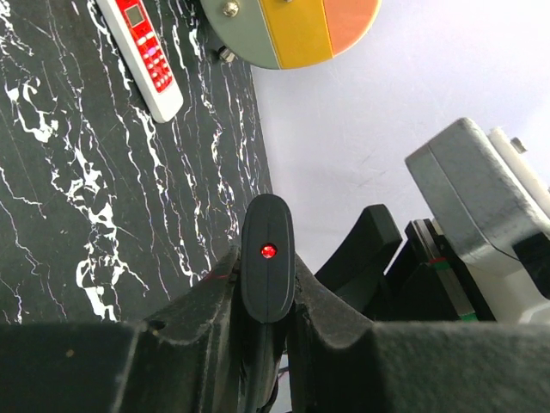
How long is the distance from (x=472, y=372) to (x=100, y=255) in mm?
316

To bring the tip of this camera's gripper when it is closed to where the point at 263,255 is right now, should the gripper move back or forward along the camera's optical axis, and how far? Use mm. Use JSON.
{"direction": "back", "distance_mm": 50}

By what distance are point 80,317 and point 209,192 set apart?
258 mm

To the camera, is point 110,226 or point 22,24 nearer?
point 22,24

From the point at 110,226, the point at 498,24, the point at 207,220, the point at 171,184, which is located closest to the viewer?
the point at 110,226

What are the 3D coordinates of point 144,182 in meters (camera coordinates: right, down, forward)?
(-0.131, -0.024, 0.370)

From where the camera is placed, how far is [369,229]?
0.169 m

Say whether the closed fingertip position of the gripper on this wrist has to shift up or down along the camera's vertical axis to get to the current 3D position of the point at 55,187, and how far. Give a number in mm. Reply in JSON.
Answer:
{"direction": "up", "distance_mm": 33}

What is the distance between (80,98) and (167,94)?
4.42 inches

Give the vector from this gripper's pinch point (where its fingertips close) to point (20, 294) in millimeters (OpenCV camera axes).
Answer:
(-159, 37, 83)

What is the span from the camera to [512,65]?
2.206 feet

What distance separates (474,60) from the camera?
68.8cm

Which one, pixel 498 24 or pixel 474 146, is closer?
pixel 474 146

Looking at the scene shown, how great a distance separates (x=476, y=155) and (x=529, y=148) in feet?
2.398

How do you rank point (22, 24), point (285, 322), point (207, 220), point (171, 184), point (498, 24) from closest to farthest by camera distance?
point (285, 322)
point (22, 24)
point (171, 184)
point (207, 220)
point (498, 24)

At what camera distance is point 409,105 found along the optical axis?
740 mm

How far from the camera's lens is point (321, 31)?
0.513 meters

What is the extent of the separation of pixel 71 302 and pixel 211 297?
0.229 m

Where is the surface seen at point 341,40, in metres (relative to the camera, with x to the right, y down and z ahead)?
(0.094, -0.233, 0.524)

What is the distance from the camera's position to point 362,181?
0.807 m

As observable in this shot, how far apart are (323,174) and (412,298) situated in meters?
0.672

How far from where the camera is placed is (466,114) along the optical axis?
71.6cm

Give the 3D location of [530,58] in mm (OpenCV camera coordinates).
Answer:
(455, -262, 662)

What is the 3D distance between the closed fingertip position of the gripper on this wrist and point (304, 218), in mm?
722

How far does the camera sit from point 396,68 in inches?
28.72

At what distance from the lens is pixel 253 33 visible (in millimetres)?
520

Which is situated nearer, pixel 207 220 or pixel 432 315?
pixel 432 315
